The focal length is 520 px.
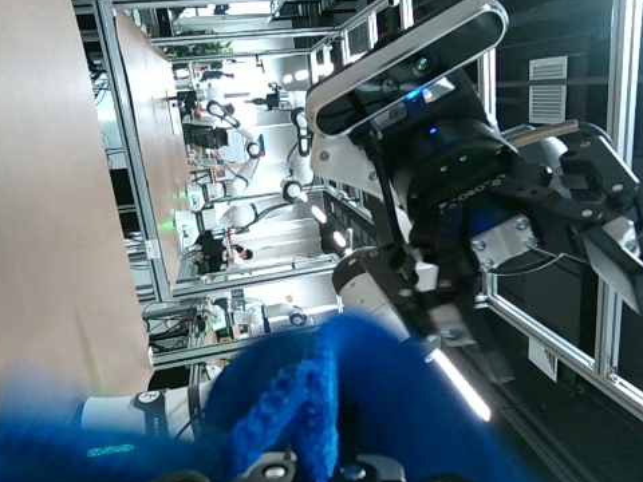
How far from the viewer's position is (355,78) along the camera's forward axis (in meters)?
0.285

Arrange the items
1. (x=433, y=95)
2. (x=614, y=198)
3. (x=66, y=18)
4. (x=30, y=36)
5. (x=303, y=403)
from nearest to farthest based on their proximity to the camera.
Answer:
(x=303, y=403) < (x=614, y=198) < (x=433, y=95) < (x=30, y=36) < (x=66, y=18)

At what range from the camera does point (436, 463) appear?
0.150m

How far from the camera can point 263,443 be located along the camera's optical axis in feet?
0.430

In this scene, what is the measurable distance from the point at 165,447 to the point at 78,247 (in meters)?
1.061

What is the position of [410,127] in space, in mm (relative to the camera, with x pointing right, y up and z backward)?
(54, 68, -312)

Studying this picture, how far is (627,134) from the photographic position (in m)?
1.146

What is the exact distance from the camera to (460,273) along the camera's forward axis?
0.285 meters

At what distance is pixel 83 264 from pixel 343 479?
1.139m

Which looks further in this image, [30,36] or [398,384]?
[30,36]

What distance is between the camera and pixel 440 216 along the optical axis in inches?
11.73

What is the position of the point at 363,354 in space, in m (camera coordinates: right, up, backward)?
(0.014, -0.038, -0.172)

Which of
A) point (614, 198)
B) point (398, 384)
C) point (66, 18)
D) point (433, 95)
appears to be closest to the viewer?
point (398, 384)

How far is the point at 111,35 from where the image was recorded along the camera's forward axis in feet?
7.035

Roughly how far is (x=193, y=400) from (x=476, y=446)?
89.5 centimetres

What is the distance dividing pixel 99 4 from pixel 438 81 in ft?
7.234

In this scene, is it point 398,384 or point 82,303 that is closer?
point 398,384

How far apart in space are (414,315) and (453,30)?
0.511 feet

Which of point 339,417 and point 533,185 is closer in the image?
point 339,417

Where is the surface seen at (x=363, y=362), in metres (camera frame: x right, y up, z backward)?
(0.014, -0.040, -0.170)

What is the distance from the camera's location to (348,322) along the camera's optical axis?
0.181 metres

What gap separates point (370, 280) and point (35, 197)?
798mm

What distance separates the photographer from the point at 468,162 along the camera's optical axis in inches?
11.51
